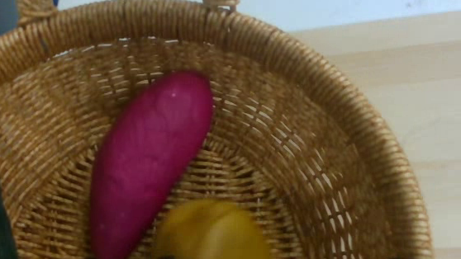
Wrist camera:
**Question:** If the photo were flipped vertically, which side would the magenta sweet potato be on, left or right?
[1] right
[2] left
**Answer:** 2

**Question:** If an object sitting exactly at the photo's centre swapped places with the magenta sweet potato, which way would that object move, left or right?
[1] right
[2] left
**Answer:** 2

